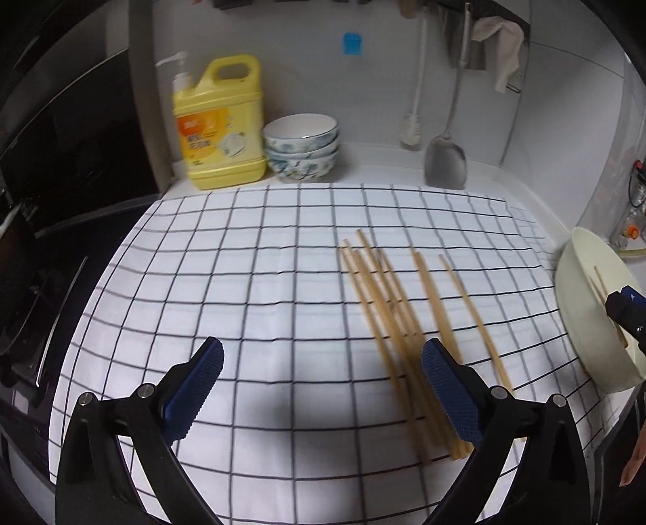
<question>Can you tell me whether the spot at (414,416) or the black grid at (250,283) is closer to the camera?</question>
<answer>The spot at (414,416).</answer>
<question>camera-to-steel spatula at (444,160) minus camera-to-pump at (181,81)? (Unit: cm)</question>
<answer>12.6cm.</answer>
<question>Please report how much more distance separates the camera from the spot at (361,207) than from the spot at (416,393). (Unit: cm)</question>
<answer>16.2cm.</answer>
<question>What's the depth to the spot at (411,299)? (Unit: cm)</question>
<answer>24.2cm.</answer>
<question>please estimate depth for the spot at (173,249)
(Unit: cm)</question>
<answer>27.9cm.</answer>
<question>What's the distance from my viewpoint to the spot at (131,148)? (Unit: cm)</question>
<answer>29.3cm.</answer>
